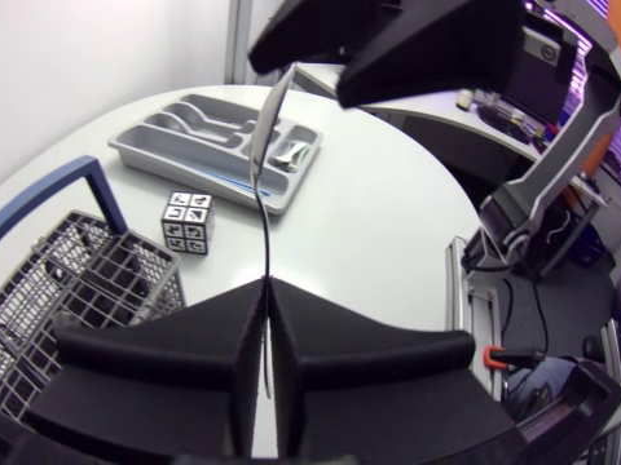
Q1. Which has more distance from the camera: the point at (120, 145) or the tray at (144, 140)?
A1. The tray at (144, 140).

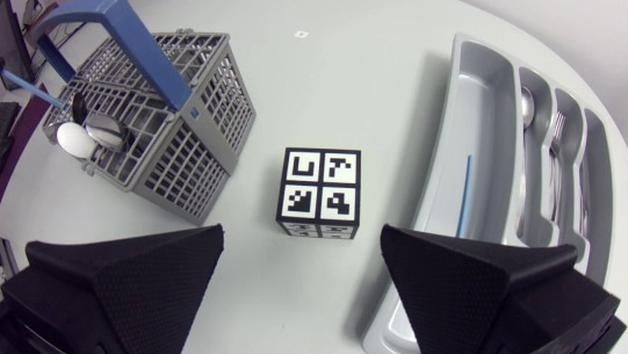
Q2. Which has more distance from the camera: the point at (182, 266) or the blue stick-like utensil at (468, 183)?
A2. The blue stick-like utensil at (468, 183).

